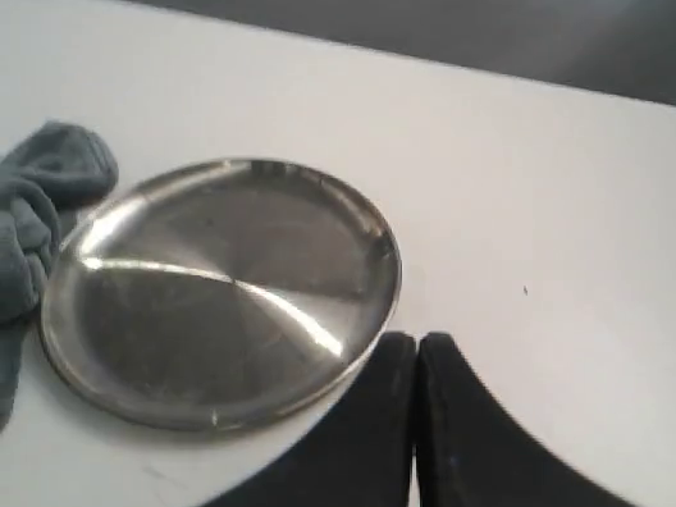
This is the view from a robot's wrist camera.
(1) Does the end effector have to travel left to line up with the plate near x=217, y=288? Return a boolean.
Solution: true
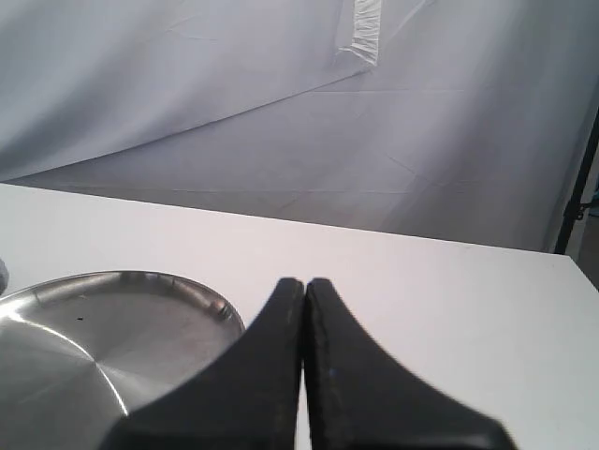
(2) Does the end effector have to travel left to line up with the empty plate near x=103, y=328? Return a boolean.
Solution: true
